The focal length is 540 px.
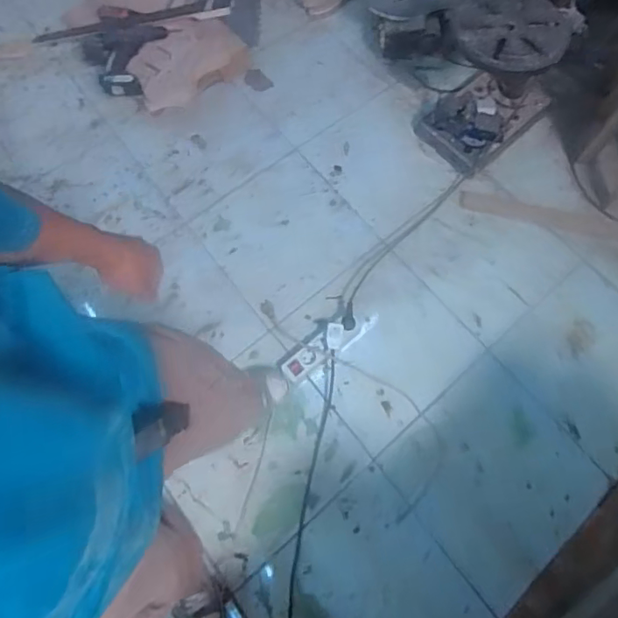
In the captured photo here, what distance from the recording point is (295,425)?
1345 mm

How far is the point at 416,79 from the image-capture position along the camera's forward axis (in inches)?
63.86

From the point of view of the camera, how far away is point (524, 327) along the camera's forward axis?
4.654ft

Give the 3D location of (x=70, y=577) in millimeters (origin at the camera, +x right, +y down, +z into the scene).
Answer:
(-147, 160, 383)

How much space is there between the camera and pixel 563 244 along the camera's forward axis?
144.4cm

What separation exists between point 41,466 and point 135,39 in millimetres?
1488

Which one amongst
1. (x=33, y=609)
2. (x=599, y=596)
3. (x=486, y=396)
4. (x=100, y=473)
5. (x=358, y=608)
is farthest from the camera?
(x=486, y=396)

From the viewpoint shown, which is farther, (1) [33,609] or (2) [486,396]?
(2) [486,396]

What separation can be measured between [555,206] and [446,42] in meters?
0.61

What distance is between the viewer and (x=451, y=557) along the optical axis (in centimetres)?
126.7

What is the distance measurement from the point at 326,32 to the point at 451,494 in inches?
55.90

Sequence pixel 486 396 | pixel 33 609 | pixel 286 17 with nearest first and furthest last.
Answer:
pixel 33 609, pixel 486 396, pixel 286 17

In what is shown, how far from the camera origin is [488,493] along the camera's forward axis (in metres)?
1.29

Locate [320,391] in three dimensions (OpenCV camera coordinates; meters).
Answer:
(0.034, 0.184, 1.367)

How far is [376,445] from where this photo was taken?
1344 millimetres

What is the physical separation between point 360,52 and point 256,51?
34.4 cm

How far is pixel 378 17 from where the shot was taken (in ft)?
5.09

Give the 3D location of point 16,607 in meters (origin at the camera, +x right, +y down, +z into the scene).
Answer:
(-0.155, 0.153, 0.332)

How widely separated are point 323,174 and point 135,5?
83.0 cm

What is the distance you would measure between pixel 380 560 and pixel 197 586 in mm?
380

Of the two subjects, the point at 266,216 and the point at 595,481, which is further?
the point at 266,216

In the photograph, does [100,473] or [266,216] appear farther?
[266,216]

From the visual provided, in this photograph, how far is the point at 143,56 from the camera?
4.826 ft
